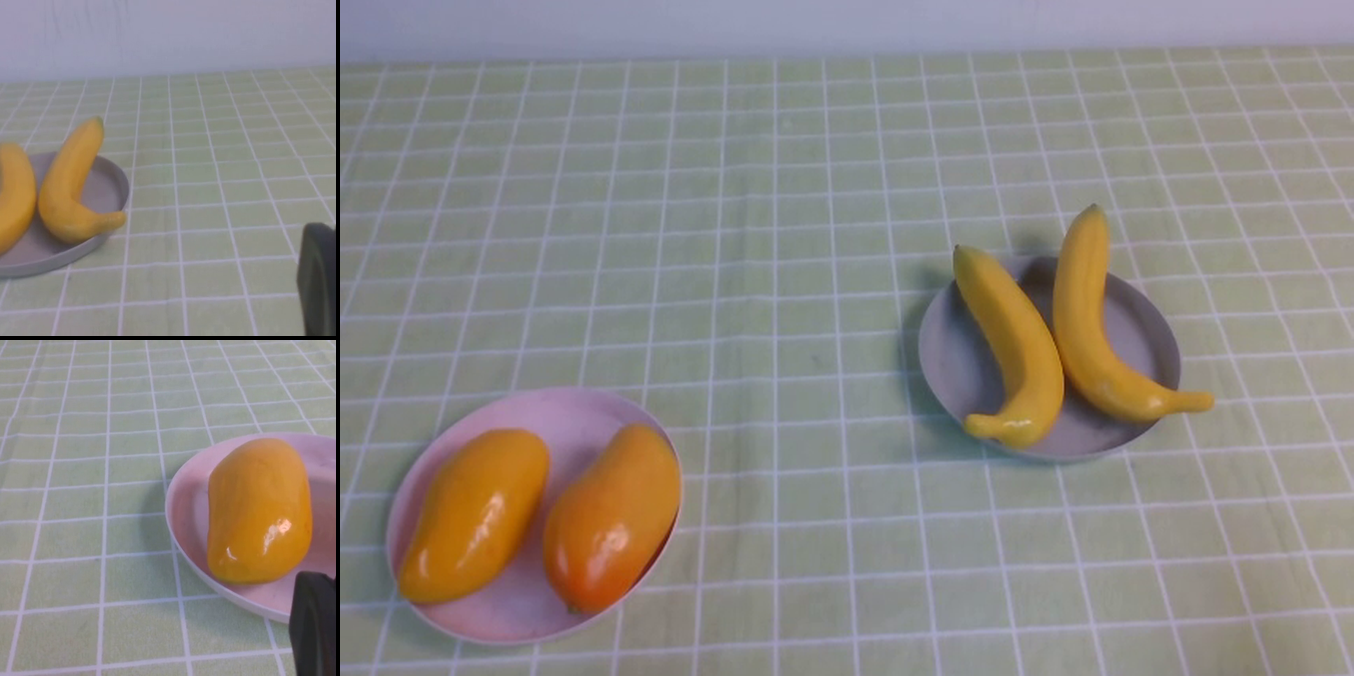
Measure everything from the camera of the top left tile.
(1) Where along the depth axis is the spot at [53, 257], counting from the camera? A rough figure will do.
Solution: 358 mm
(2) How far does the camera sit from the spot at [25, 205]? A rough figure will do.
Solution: 394 mm
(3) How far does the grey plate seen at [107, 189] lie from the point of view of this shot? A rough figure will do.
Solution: 461 mm
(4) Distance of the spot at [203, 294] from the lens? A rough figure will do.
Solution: 334 mm
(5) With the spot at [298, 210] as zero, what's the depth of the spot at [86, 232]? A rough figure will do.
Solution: -54 mm
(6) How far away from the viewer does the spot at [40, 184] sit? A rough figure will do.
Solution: 475 mm
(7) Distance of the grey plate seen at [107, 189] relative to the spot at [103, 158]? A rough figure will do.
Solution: 40 mm
